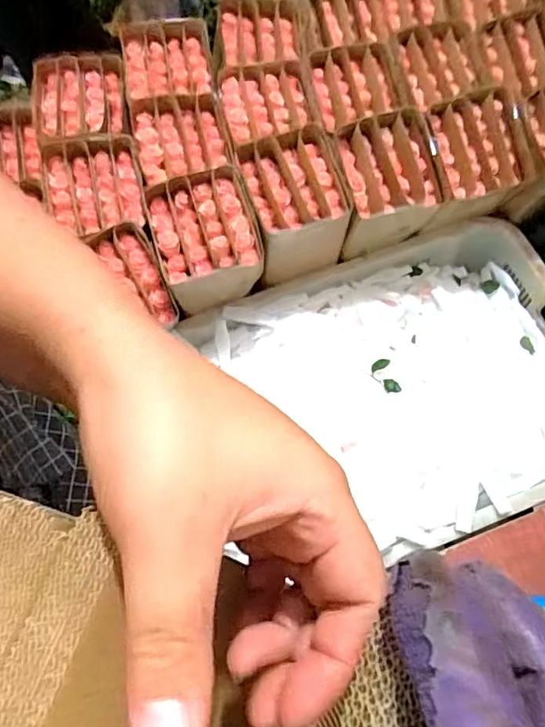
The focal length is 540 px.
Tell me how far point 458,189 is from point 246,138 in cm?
34.2

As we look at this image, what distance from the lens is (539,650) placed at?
0.113 metres

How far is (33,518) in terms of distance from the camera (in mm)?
154

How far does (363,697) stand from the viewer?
122 mm

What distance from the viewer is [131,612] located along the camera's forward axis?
124mm

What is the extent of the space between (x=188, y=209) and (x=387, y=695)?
0.771m

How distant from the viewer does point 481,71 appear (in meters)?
0.918

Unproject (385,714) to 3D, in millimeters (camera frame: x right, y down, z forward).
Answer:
(25, 78, 118)

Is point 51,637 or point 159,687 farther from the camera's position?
point 51,637

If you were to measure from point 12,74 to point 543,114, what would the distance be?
38.60 inches

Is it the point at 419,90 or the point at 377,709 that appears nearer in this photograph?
the point at 377,709

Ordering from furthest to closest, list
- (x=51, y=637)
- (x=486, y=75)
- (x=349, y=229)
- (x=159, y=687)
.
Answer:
(x=486, y=75), (x=349, y=229), (x=51, y=637), (x=159, y=687)

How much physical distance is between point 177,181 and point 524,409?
2.157 feet

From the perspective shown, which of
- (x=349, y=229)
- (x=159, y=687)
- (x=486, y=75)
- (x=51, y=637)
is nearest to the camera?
(x=159, y=687)

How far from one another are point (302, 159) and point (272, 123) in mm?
91

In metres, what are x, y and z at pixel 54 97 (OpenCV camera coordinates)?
(-0.359, -0.439, 0.900)

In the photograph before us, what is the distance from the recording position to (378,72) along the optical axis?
0.913 metres

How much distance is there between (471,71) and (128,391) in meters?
0.995

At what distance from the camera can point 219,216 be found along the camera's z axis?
812 millimetres

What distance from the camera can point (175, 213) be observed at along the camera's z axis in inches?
32.17

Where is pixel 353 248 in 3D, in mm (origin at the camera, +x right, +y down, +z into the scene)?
(141, -198, 935)

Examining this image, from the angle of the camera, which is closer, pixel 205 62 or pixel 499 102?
pixel 499 102

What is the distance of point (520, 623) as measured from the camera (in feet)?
0.381
